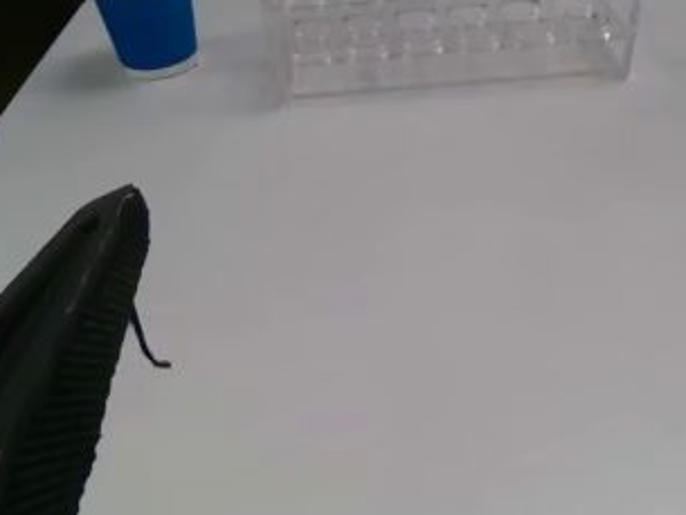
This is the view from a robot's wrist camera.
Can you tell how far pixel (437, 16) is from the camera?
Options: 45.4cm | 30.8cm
45.4cm
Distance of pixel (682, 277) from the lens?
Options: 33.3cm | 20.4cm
33.3cm
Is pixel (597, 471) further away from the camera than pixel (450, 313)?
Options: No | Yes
No
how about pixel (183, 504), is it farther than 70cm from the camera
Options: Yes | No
No
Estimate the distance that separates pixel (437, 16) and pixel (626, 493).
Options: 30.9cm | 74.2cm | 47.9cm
30.9cm
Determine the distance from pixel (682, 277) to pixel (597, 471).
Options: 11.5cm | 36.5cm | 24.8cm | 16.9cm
11.5cm
